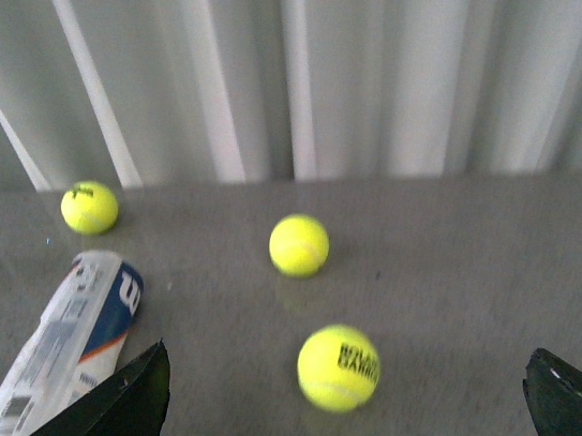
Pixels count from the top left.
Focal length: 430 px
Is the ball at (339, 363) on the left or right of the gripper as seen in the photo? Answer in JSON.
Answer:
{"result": "right"}
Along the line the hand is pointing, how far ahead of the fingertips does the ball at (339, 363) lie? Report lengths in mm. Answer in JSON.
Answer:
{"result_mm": 173}
